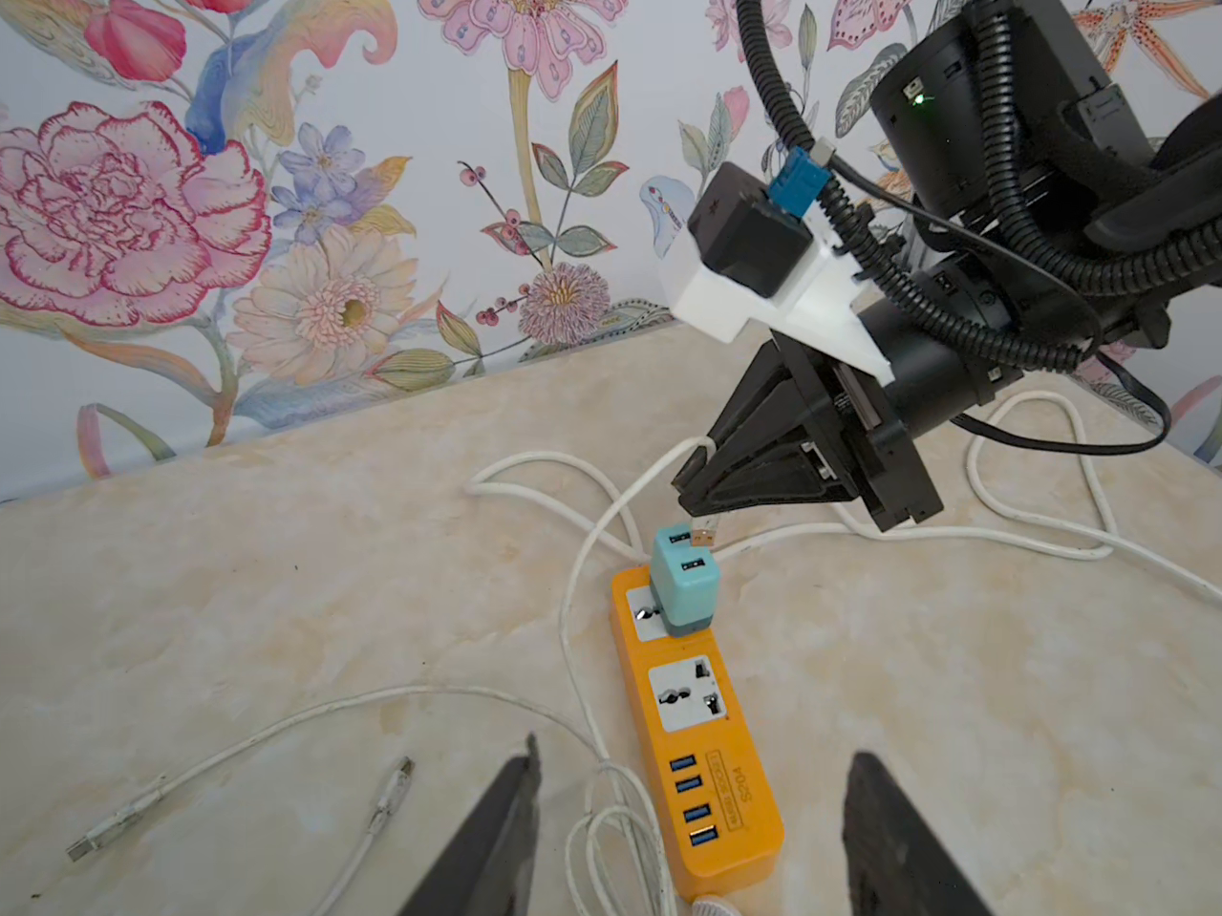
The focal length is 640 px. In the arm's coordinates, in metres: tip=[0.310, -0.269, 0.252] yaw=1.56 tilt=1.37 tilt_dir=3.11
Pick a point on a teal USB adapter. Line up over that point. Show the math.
Teal USB adapter: pixel (682, 586)
Spot straight below the gripper: below the picture
Error right in the picture ≈ 0.009 m
Error up in the picture ≈ 0.171 m
Picture right, in the arm's axes = (cos(yaw), sin(yaw)) = (cos(1.56), sin(1.56)) = (0.011, 1.000)
Picture up, in the arm's axes = (-sin(yaw), cos(yaw)) = (-1.000, 0.011)
Move = error right × picture right + error up × picture up = 0.009 × (0.011, 1.000) + 0.171 × (-1.000, 0.011) = (-0.171, 0.011) m
Goal = tip + move = (0.310, -0.269) + (-0.171, 0.011) = (0.139, -0.258) m
Length of the move = √((-0.171)² + 0.011²) = 0.171 m
Lined up before moving (within 0.02 m)? 0.171 ≥ 0.02, so no
